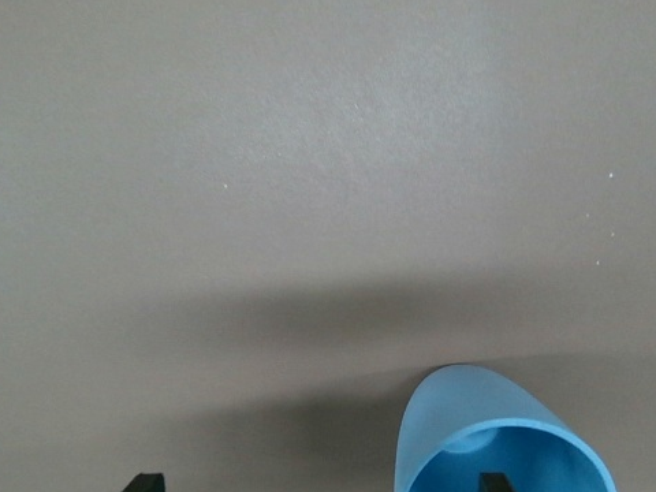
the blue cup side relative to gripper (left/right): right
the blue cup approach depth from the jaw tips: 2 centimetres
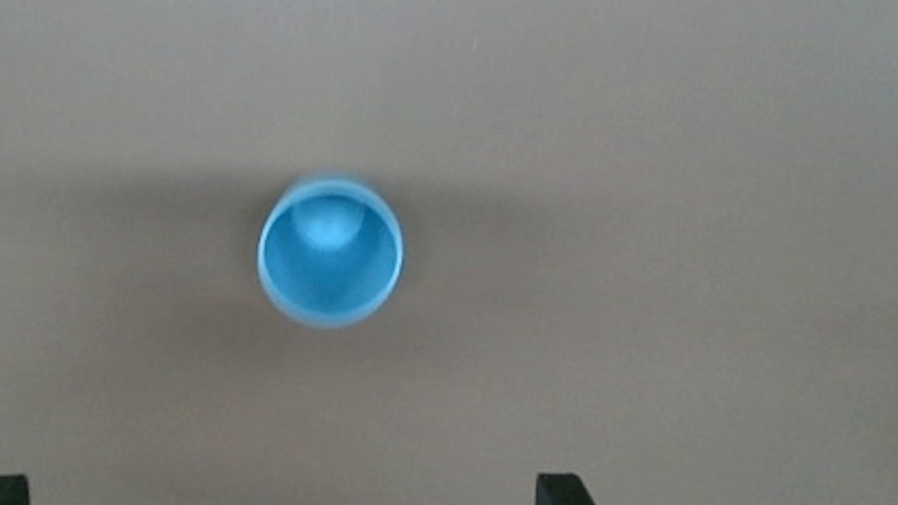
the blue cup approach depth from the jaw tips: 40 centimetres
